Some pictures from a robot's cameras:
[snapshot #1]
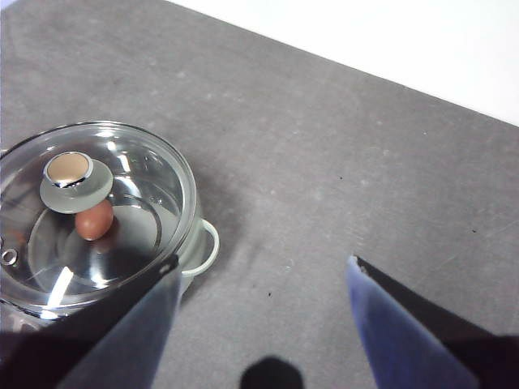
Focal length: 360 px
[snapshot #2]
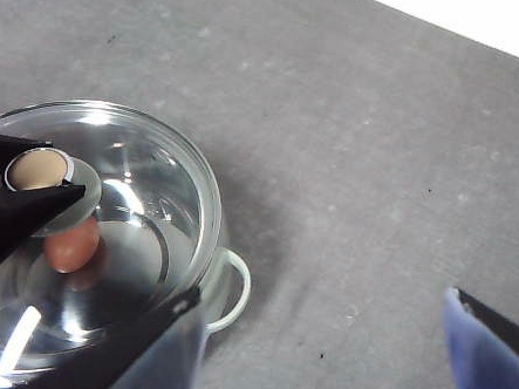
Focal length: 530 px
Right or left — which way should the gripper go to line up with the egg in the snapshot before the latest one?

Left

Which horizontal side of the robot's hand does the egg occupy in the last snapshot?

Left

